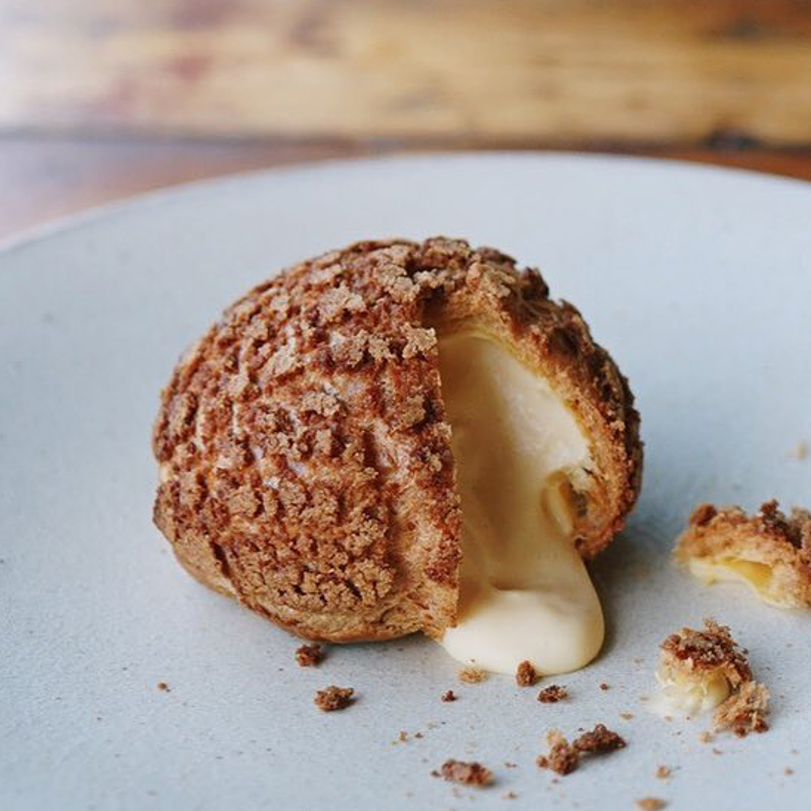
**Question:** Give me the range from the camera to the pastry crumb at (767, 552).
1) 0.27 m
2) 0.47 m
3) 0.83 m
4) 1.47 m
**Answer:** 2

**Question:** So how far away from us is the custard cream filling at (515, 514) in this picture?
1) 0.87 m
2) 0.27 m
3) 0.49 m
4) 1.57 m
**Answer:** 3

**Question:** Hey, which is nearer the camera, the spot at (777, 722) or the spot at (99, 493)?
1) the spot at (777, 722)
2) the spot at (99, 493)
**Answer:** 1

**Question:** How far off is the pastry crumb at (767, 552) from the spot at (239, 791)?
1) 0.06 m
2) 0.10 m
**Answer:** 2

